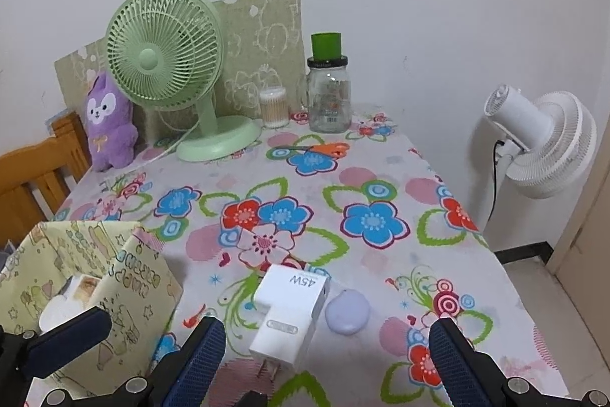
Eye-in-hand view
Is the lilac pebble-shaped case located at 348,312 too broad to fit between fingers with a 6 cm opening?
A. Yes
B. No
B. No
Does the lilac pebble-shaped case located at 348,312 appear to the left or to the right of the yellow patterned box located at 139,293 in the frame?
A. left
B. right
B. right
